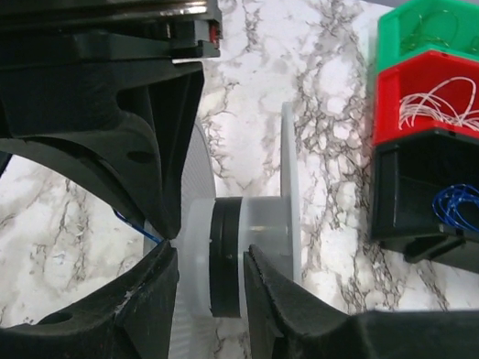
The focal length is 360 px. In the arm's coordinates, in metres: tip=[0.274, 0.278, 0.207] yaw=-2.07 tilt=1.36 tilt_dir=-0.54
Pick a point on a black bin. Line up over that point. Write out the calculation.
Black bin: at (418, 165)
Where the gripper would land: (195, 296)
Error right in the image ≈ 0.254 m
Error up in the image ≈ 0.176 m
Image right, in the arm's axes = (cos(yaw), sin(yaw)) = (cos(-2.07), sin(-2.07)) = (-0.479, -0.878)
Image up, in the arm's axes = (-sin(yaw), cos(yaw)) = (0.878, -0.479)
Move = error right × image right + error up × image up = 0.254 × (-0.479, -0.878) + 0.176 × (0.878, -0.479) = (0.033, -0.307) m
Target = tip + move = (0.274, 0.278) + (0.033, -0.307) = (0.307, -0.029) m
Distance to move = √(0.033² + (-0.307)²) = 0.309 m
Lined up before moving (within 0.02 m)? 0.309 ≥ 0.02, so no
